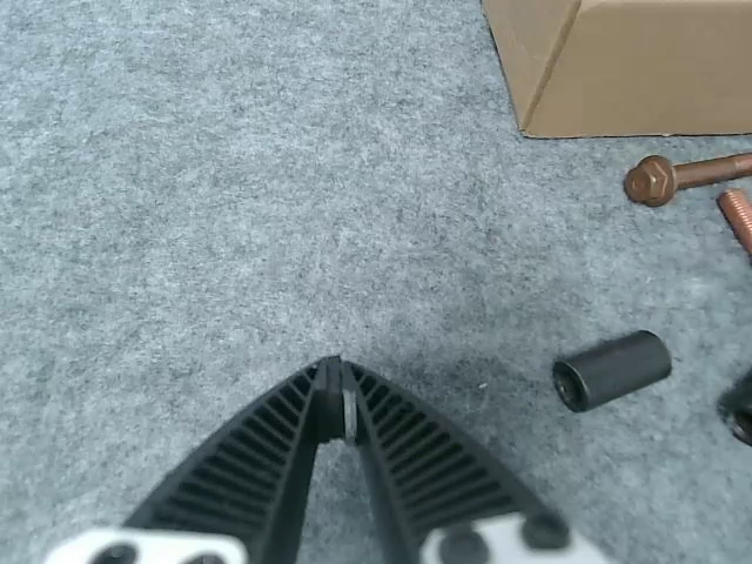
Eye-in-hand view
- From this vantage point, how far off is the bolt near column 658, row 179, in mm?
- It's about 210mm away.
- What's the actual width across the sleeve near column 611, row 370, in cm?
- Looks like 1.8cm.
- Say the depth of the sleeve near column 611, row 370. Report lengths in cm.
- Around 17.2cm.
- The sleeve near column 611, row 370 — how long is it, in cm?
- close to 3.8cm
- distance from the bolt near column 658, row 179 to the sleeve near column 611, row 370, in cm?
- I'd say 8.7cm.
